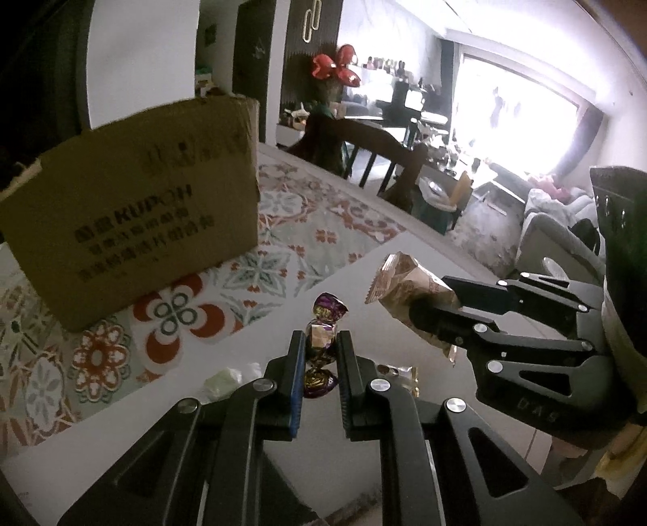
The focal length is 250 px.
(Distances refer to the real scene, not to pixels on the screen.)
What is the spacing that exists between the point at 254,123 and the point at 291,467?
0.802 ft

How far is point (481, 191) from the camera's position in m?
2.379

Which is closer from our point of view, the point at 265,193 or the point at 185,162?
the point at 185,162

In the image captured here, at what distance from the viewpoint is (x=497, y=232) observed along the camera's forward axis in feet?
6.184

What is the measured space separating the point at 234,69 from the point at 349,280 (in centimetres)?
361.8

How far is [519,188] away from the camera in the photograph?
2.662 m

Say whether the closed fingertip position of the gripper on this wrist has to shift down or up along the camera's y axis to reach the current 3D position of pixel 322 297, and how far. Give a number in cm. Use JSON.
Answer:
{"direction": "up", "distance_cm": 2.2}

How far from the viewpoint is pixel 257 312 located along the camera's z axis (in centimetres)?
20.2

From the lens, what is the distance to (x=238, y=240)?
0.757ft

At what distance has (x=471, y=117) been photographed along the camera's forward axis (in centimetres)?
312.5

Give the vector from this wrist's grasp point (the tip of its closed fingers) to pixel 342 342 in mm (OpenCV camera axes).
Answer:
(10, -5, -24)

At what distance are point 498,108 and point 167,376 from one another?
16.178 feet

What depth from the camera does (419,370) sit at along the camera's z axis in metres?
0.178

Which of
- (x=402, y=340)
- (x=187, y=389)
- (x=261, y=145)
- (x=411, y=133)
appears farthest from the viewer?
(x=411, y=133)

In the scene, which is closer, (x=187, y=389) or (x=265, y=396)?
(x=265, y=396)

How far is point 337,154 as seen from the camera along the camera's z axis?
0.617 metres

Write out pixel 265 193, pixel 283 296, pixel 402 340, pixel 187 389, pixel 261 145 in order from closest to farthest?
pixel 187 389 < pixel 402 340 < pixel 283 296 < pixel 265 193 < pixel 261 145

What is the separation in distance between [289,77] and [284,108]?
1.155 feet

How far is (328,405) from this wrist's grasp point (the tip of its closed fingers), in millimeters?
60

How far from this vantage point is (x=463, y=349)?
19.2 centimetres

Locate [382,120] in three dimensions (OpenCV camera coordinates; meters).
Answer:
(0.873, -2.172, 2.942)

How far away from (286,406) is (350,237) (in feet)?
0.799

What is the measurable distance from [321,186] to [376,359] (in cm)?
29.0

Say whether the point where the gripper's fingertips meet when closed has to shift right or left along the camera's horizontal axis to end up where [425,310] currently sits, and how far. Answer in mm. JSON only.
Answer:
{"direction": "right", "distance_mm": 60}

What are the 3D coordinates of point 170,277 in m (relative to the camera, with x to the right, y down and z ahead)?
(-0.139, 0.003, 0.202)

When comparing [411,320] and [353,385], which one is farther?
[411,320]

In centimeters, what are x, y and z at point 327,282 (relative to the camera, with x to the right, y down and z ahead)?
(0.7, 0.7, 23.5)
